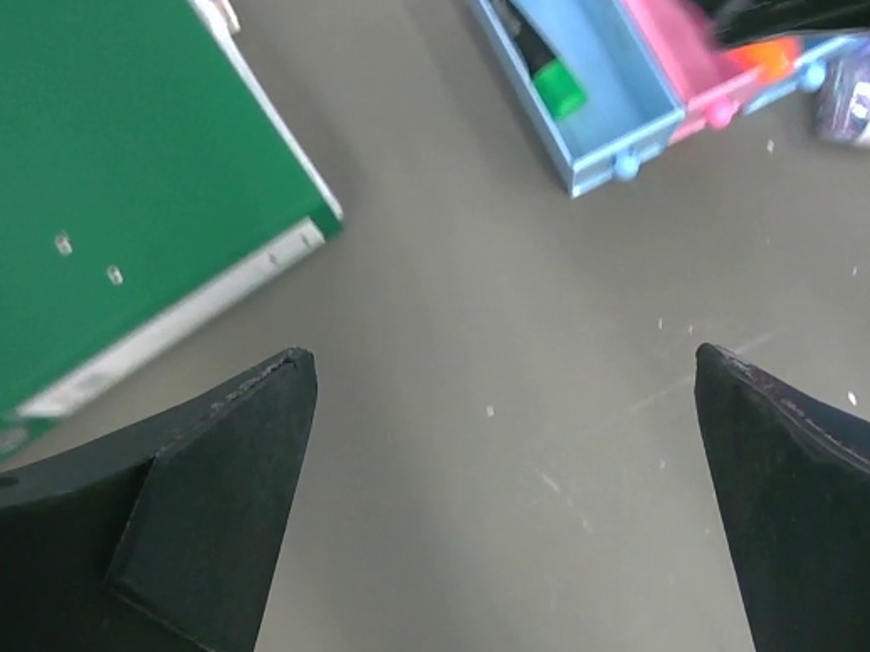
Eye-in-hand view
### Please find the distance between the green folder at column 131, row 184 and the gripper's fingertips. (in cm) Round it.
About 31 cm.

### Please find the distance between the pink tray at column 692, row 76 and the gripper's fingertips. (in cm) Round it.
About 39 cm.

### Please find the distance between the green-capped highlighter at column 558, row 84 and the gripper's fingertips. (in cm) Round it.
About 34 cm.

